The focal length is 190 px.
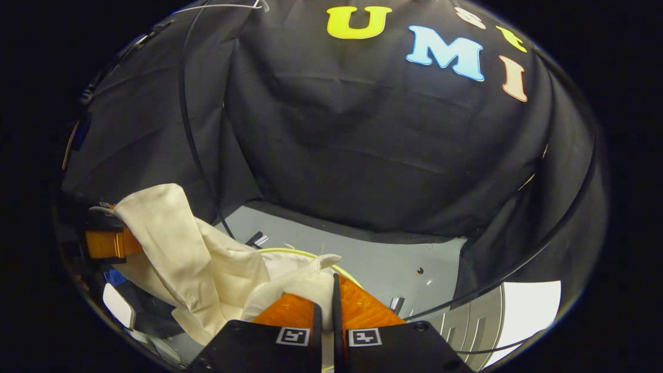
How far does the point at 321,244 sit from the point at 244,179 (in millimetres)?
582

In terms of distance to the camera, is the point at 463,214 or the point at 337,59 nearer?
the point at 337,59

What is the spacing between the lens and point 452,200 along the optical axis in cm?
80.5

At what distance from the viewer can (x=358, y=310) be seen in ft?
0.28

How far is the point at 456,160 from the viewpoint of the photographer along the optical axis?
69.5 centimetres

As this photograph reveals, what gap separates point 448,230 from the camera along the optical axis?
0.91 metres

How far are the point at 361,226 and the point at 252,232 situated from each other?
600 millimetres

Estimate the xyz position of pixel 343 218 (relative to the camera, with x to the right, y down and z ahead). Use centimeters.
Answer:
(6.4, 20.0, 100.0)

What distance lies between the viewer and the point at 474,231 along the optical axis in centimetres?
89.5

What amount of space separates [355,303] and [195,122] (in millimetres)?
1004

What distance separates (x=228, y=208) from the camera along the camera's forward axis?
1.07 m

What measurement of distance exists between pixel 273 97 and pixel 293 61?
210 mm

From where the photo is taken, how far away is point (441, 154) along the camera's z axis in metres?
0.70

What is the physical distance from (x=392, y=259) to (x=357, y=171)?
528 mm

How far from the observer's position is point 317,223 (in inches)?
38.61

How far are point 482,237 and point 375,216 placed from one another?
2.287ft

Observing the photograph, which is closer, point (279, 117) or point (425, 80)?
point (425, 80)

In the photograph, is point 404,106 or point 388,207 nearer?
point 404,106

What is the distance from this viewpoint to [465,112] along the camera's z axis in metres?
0.58

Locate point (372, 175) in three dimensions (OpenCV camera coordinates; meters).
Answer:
(0.186, -0.059, 0.825)

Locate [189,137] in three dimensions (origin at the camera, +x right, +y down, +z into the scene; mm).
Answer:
(-406, -168, 408)
